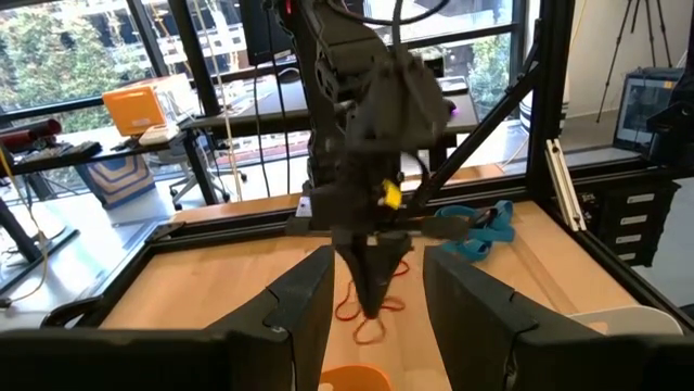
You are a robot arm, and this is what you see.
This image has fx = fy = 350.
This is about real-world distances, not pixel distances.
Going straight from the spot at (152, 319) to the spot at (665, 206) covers 87 centimetres.
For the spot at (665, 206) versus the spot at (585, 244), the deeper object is the spot at (665, 206).
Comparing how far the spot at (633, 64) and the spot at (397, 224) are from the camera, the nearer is the spot at (397, 224).
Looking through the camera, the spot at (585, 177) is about 63 centimetres away.
